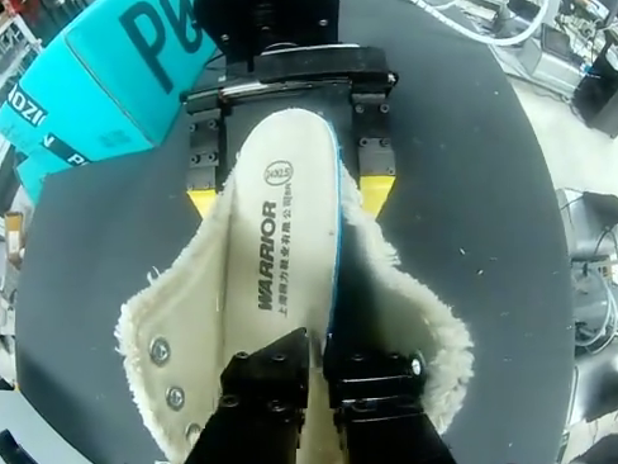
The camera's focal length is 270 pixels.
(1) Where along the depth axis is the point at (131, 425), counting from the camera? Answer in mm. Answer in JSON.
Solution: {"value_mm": 143}
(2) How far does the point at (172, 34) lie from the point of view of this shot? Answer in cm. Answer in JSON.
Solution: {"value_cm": 19.1}
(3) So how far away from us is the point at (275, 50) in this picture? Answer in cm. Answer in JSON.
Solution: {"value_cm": 12.6}
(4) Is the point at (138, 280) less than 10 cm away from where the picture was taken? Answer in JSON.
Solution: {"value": false}
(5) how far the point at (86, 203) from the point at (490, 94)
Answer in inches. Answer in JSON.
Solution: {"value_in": 17.9}
